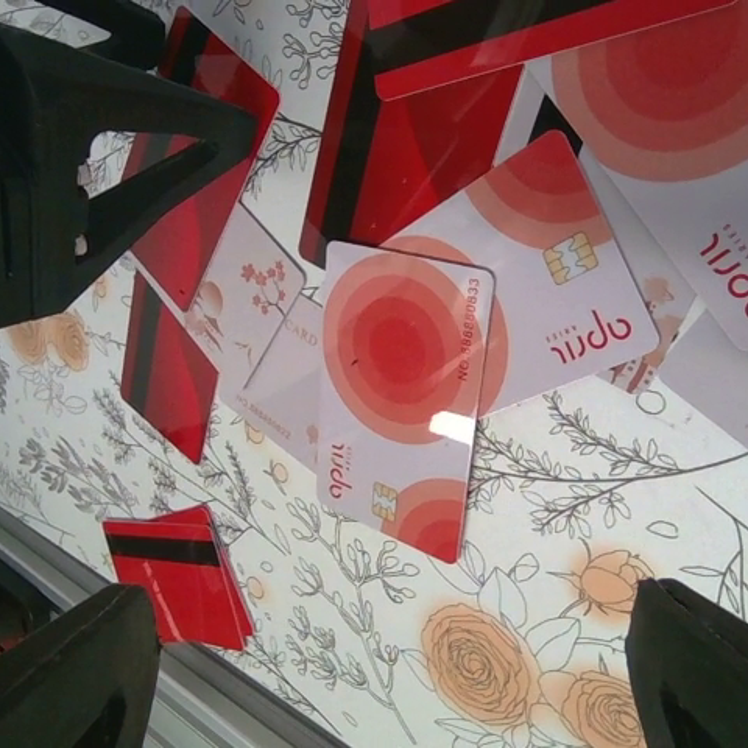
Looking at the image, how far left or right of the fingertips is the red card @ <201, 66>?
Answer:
Left 6.4 centimeters
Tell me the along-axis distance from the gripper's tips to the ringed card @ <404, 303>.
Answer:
Roughly 10.2 centimeters
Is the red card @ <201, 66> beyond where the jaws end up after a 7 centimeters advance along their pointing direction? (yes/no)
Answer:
Yes
